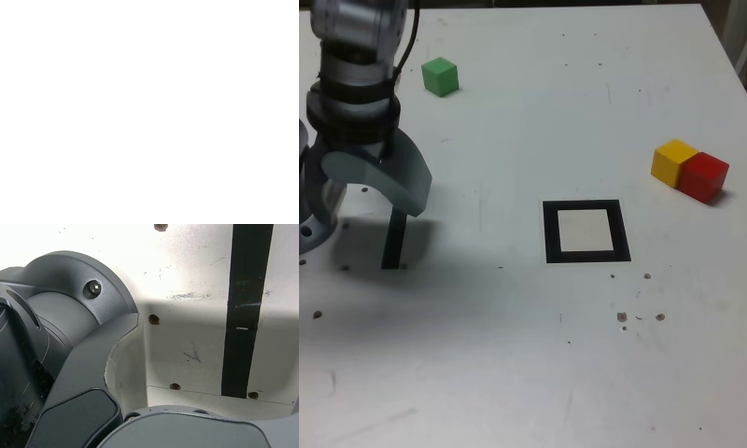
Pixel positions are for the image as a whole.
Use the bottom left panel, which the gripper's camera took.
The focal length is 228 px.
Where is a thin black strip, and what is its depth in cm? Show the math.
Location: (247, 296)
Edges: (228, 294), (262, 298)
Span in pixels = √((262 − 228)² + (298 − 294)²) = 34 px
Physical span ≈ 2.0 cm
Depth = focal length × physical span / span in pixels = 228 × 2.0 / 34 = 13.4 cm
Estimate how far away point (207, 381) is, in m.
0.192
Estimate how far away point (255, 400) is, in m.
0.188
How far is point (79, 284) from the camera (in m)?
0.153
